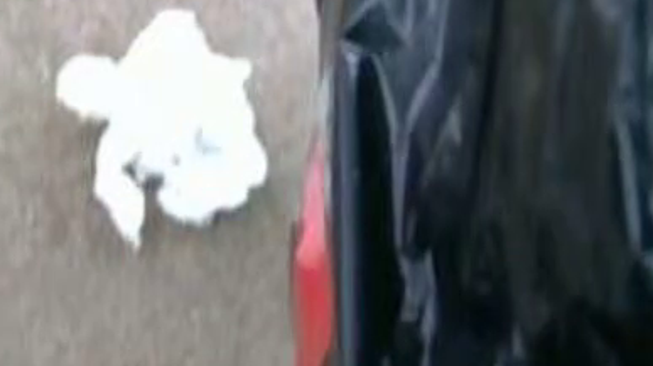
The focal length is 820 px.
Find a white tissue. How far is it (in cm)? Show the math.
Location: (171, 120)
Endpoints: (96, 150), (247, 92)
Apparent size = sqrt((247 - 96)^2 + (150 - 92)^2) = 162 px
Actual size ≈ 7.0 cm
Depth = focal length * actual size / apparent size = 820 * 7.0 / 162 = 35.4 cm
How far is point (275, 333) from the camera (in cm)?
38.3
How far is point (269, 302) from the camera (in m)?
0.387
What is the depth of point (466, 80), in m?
0.105
